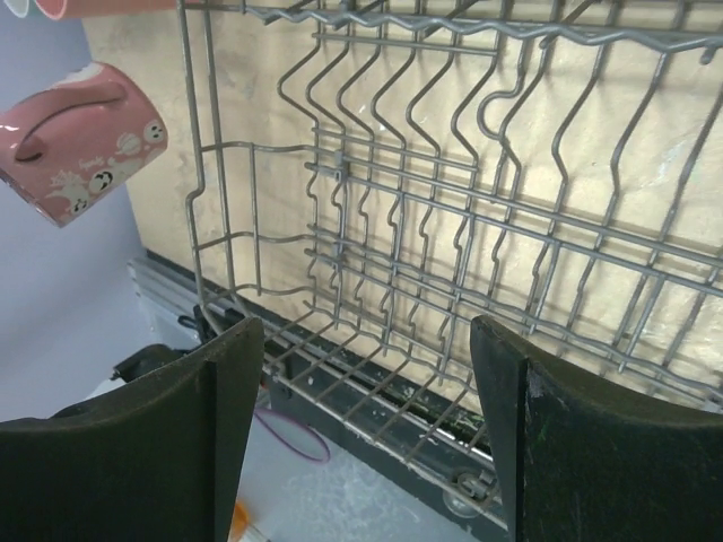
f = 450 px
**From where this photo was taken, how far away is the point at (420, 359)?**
40.0 centimetres.

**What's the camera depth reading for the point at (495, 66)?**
26.3 centimetres.

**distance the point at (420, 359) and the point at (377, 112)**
21.3 centimetres.

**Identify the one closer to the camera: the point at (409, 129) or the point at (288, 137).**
The point at (409, 129).

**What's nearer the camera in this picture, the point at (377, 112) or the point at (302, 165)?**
The point at (377, 112).

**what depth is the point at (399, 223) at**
35.6 centimetres.

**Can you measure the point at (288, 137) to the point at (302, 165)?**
2.8 centimetres.

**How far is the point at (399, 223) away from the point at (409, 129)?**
7.3 centimetres.

